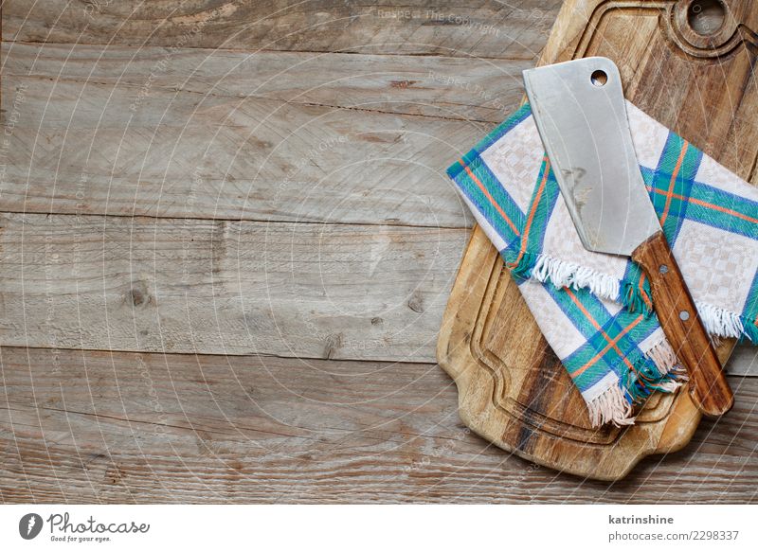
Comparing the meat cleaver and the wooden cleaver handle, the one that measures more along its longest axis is the meat cleaver.
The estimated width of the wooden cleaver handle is 3 centimetres.
